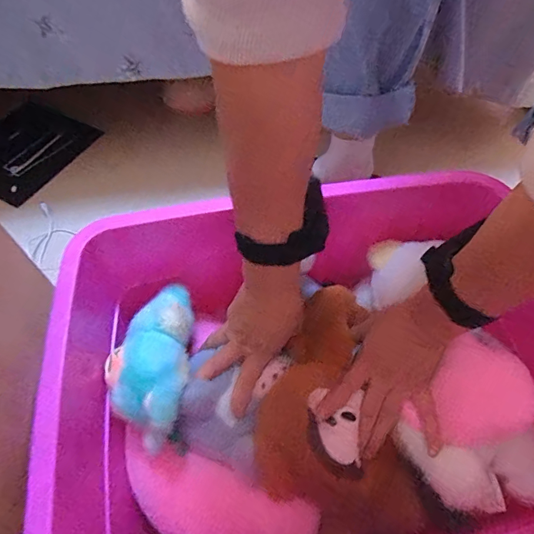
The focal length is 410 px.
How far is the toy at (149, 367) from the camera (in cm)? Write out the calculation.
Endpoints: (189, 291), (145, 447)
True size ~ 16.4 cm
Size in the image = sqrt((189 - 145)**2 + (447 - 291)**2) = 162 px
Distance from the camera = focal length * true size / size in the image = 410 * 16.4 / 162 = 41.5 cm
